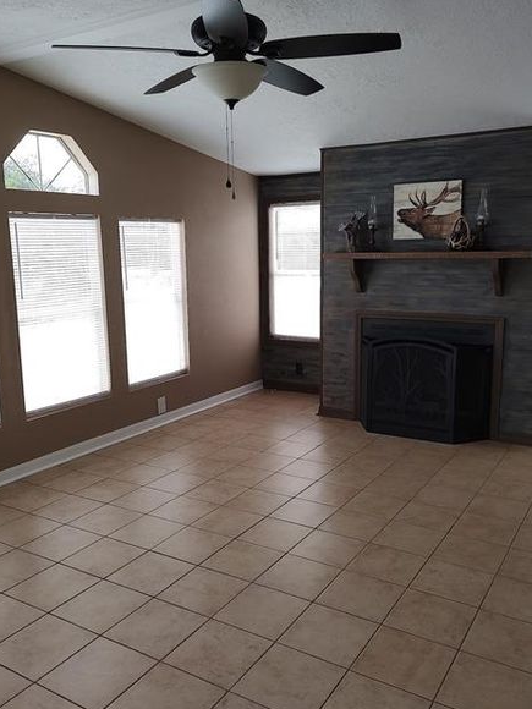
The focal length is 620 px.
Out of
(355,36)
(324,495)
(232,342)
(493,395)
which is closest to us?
(355,36)

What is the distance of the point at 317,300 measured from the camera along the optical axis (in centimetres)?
642

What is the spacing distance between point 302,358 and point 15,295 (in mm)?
3289

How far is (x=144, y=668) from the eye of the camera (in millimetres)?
2361

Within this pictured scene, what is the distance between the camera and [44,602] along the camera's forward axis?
2.81m

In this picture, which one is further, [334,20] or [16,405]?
[16,405]

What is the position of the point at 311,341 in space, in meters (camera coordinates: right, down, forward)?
(0.48, -0.13, 6.53)

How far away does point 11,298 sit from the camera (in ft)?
13.5

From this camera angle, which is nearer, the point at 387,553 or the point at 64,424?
the point at 387,553

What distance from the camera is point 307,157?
566cm

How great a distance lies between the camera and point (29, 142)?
14.1ft

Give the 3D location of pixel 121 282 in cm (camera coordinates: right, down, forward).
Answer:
(-116, -58, 498)

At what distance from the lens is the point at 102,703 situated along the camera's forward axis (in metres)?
2.18

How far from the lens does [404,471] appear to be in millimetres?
4354

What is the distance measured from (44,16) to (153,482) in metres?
2.80

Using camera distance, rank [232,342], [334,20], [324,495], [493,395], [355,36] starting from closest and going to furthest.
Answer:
[355,36], [334,20], [324,495], [493,395], [232,342]

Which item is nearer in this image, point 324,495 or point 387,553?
point 387,553

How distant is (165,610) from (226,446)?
7.38 feet

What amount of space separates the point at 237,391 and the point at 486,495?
3.19 meters

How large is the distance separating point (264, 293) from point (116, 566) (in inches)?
161

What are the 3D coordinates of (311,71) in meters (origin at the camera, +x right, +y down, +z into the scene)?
(0.28, -1.72, 3.77)

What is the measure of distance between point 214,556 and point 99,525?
799 mm

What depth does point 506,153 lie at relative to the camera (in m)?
4.58
